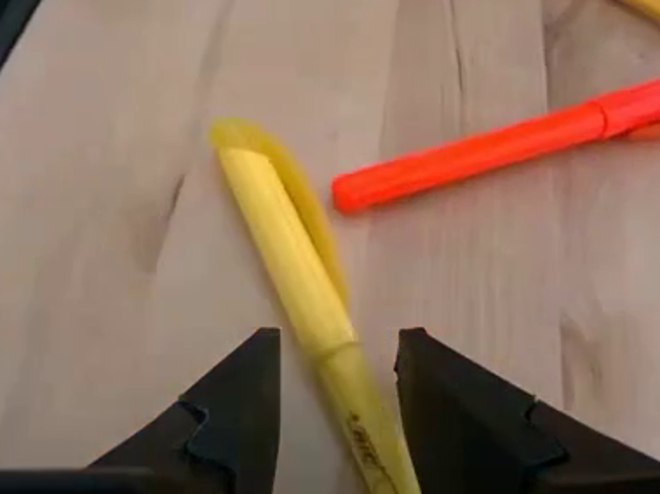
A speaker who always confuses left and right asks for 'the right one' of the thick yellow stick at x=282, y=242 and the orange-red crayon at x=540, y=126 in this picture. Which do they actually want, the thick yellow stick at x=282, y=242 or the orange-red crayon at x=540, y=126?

The thick yellow stick.

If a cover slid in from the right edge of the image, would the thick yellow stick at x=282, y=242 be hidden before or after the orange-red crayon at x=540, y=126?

After.

